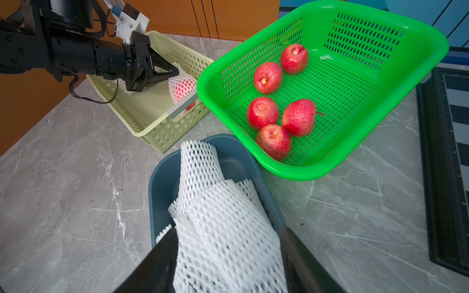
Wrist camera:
**Question:** in gripper frame, up/down to the red speckled apple at (295, 54)? Round it. Use a full sentence.
**Answer:** In the gripper's own frame, the red speckled apple at (295, 54)'s up/down displacement from the approach line is 9 cm up.

**Question:** Which way, and how far, should the hand shift sideways to be centered on the red speckled apple at (295, 54)? Round it. Use a full sentence.
**Answer:** Lining my fingers up with the red speckled apple at (295, 54) takes a sideways move of 14 cm right.

**Question:** is the dark blue tray at (238, 163) on the gripper's right side
Return a boolean.
**Answer:** True

**Question:** How far forward of the tool tip is the dark blue tray at (238, 163), along the tool axis? Round it. Use a full sentence.
**Answer:** The approach-axis offset between the TCP and the dark blue tray at (238, 163) is 20 cm.

